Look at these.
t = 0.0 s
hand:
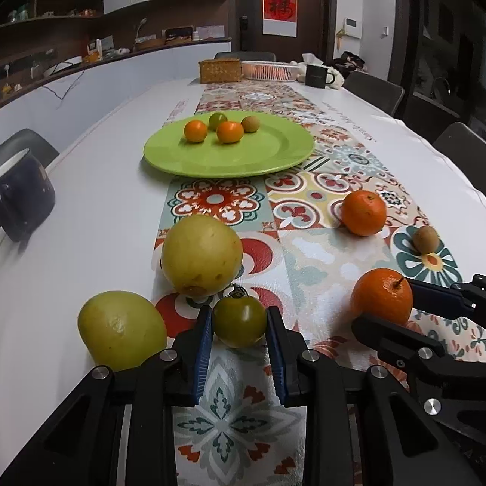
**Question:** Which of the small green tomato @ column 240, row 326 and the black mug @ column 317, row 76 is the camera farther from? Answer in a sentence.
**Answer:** That's the black mug.

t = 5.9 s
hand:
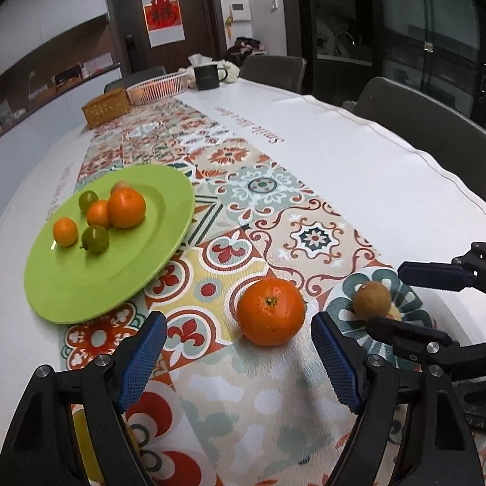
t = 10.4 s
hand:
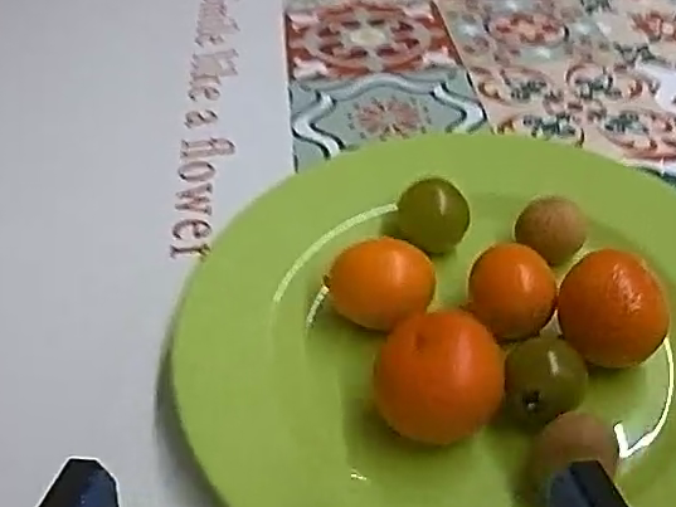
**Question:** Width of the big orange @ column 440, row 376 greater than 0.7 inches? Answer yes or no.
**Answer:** Yes

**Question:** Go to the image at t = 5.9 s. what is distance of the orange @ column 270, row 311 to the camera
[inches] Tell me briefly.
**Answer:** Close to 4.7 inches.

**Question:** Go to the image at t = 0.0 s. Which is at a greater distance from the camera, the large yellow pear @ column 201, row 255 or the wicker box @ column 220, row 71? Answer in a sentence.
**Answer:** The wicker box sits farther back.

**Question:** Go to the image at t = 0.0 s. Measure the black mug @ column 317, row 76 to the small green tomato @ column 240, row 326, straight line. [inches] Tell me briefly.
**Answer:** 36.7 inches or so.

